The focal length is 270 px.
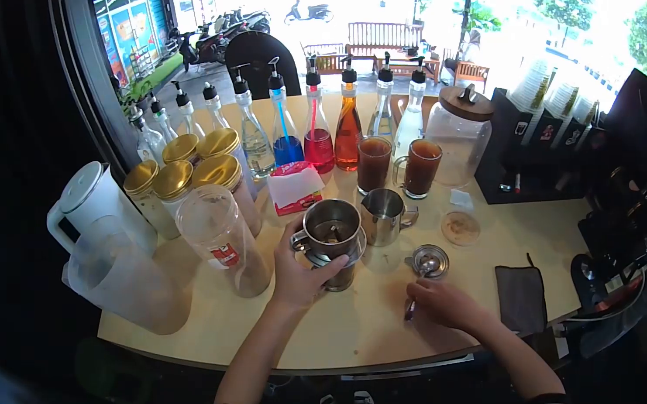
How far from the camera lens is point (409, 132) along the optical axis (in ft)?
1.900

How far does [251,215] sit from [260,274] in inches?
4.73

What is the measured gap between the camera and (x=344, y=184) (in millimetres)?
625

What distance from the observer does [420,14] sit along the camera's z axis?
6.926m

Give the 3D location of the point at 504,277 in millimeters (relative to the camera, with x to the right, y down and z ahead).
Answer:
(358, 150, 430)

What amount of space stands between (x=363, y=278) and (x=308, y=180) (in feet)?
0.719

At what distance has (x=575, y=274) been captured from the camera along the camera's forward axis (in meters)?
0.401

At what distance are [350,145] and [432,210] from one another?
9.24 inches

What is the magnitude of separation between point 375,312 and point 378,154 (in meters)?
0.298

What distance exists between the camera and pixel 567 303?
0.367m

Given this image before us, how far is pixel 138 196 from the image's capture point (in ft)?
1.453

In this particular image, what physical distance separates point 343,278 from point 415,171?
0.890ft

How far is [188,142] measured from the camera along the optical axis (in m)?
0.583

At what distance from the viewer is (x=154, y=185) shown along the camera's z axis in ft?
1.689

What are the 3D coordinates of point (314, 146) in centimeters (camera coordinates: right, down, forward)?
(-2.2, -12.4, 59.7)

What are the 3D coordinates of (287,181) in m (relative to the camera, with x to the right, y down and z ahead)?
(-0.074, -0.042, 0.540)

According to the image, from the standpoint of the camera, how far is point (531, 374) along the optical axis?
9.07 inches
